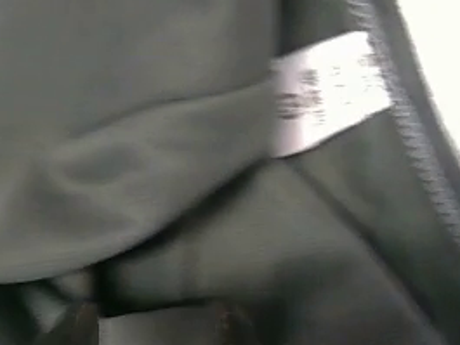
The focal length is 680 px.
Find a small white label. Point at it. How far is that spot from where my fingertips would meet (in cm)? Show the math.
Where the fingertips would meet: at (152, 322), depth ≈ 14.9 cm
Small white label: at (328, 84), depth ≈ 17.4 cm
Forward = object depth - fingertip depth = 17.4 - 14.9 = 2.5 cm
Right of the fingertips ≈ 4.4 cm
Down from the fingertips ≈ -5.8 cm
Total distance = √(forward² + right² + down²) = √(2.5² + 4.4² + (-5.8)²) = 7.7 cm
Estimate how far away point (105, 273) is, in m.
0.193
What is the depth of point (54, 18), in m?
0.181
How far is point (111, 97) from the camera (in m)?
0.179
